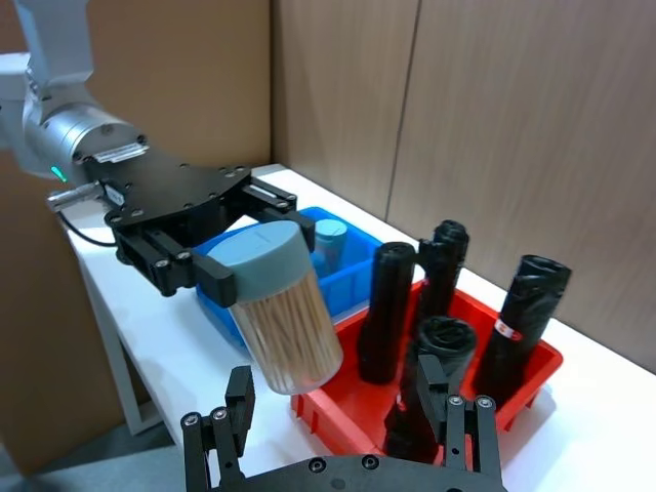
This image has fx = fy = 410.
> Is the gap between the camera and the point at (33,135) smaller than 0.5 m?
Yes.
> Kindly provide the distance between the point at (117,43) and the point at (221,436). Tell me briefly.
Estimated: 0.774 m.
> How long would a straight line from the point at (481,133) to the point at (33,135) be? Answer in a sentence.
I get 0.529 m.
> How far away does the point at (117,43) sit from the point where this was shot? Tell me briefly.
0.696 m, roughly.
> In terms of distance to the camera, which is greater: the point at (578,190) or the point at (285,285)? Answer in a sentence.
That's the point at (578,190).
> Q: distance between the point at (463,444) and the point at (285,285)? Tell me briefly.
approx 0.099 m
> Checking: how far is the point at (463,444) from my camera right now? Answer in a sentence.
I'd estimate 0.122 m.
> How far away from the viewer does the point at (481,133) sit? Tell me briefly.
0.578 m.
